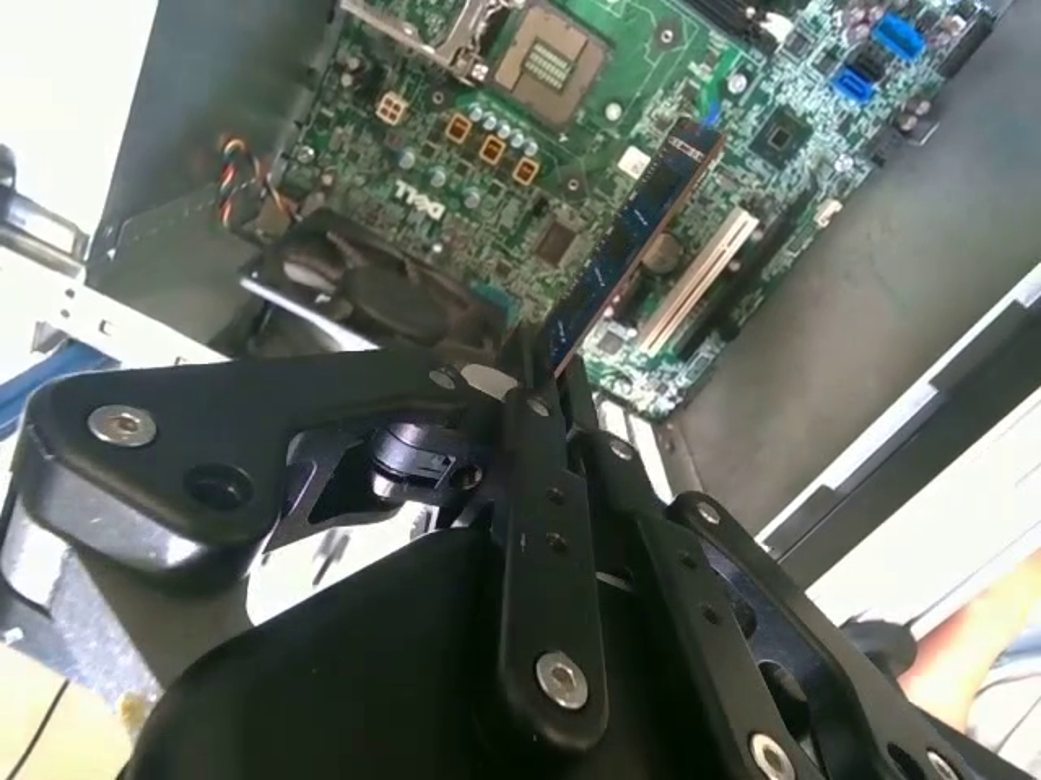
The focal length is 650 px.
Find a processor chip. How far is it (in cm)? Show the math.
Pixel: (550, 64)
Opposite edges: (511, 41), (589, 89)
Size in the image = √((589 - 511)² + (89 - 41)²) = 92 px
Physical size ≈ 4.0 cm
Depth = focal length · physical size / size in the image = 650 · 4.0 / 92 = 28.3 cm
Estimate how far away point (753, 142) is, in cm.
30.3
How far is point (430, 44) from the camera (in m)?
0.285
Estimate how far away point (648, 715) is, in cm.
7.0
